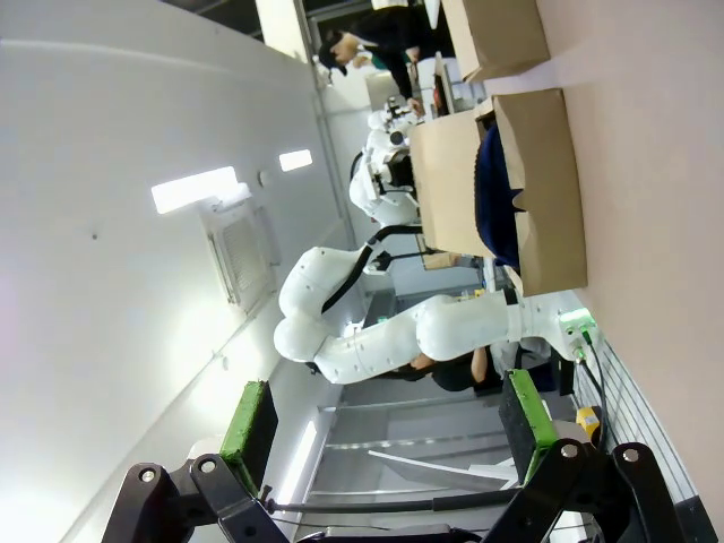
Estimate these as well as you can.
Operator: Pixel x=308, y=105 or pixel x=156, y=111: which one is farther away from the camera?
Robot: Pixel x=308, y=105
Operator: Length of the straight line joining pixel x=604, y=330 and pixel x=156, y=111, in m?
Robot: Approximately 2.57 meters
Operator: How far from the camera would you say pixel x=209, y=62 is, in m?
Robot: Approximately 2.76 meters
